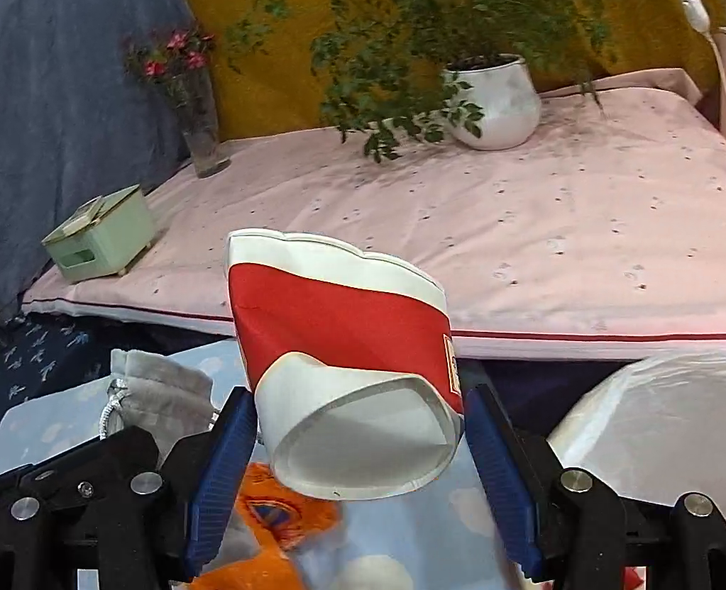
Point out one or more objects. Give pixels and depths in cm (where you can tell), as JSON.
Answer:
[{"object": "grey pouch", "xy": [160, 387], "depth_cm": 15.3}, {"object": "orange wrapper", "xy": [263, 561]}, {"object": "white-lined trash bin", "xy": [714, 471], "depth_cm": 28.2}]

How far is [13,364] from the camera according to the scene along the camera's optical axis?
71.2 cm

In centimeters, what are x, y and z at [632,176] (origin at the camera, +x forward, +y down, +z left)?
(47.9, -15.2, -35.0)

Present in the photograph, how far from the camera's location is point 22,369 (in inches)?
26.58

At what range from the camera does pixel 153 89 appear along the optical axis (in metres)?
1.032

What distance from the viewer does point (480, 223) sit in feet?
1.603

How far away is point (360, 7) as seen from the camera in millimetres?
690

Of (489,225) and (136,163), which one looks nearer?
(489,225)

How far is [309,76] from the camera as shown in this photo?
3.206 feet

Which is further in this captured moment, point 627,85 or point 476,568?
point 627,85

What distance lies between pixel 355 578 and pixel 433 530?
6.0 cm

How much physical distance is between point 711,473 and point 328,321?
399 millimetres

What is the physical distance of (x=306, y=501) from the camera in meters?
0.293

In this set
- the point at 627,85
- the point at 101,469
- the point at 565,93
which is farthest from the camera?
the point at 565,93

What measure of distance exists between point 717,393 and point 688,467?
98 mm

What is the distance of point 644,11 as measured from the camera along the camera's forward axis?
555 mm

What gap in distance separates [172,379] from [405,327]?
0.092m

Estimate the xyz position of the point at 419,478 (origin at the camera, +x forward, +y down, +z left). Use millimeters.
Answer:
(115, 51, -16)
